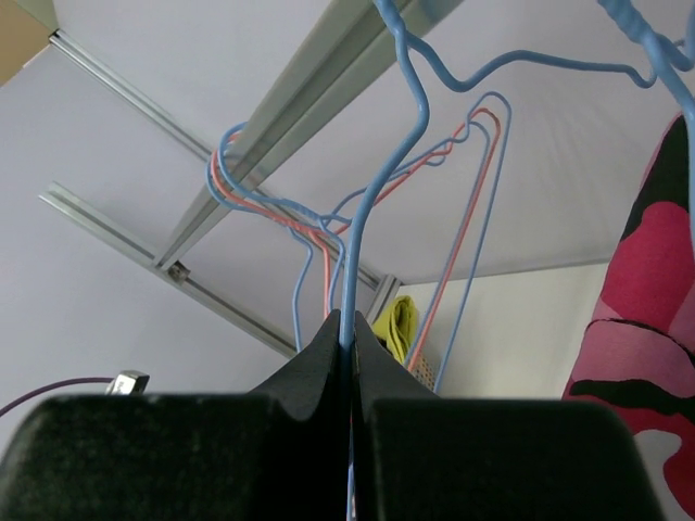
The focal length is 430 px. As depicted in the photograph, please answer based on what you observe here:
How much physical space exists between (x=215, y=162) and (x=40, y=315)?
70.1cm

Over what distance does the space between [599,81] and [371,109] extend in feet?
0.980

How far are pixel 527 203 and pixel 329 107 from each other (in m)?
0.526

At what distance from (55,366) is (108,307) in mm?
135

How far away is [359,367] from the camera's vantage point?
0.091 metres

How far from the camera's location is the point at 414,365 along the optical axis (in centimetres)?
72.1

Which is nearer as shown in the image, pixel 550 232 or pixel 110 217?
pixel 550 232

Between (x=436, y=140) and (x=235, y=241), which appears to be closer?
(x=436, y=140)

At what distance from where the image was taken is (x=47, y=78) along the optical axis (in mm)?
832

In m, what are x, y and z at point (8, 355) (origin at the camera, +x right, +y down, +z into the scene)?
(-0.614, 0.165, 0.748)

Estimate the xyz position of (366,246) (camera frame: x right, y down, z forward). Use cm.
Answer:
(3.4, -3.9, 102.8)

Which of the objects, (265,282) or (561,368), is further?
(265,282)

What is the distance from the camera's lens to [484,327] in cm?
75.8

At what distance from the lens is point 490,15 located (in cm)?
43.0

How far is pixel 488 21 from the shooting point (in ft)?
1.429

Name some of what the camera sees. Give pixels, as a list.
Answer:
- wire (364,207)
- pink trousers (652,326)

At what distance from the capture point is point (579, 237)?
2.107ft

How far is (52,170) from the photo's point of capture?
818mm
